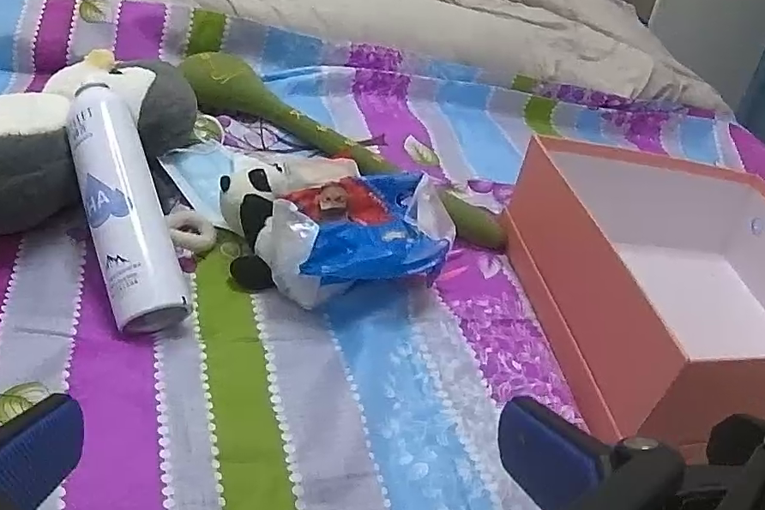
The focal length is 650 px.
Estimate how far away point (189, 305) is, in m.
0.491
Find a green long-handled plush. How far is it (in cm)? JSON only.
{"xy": [225, 84], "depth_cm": 77.2}
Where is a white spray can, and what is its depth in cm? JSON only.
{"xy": [148, 289], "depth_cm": 47.2}
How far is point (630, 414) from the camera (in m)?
0.409
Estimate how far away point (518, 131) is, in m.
0.858
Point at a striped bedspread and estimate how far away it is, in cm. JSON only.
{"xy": [262, 440], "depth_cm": 42.9}
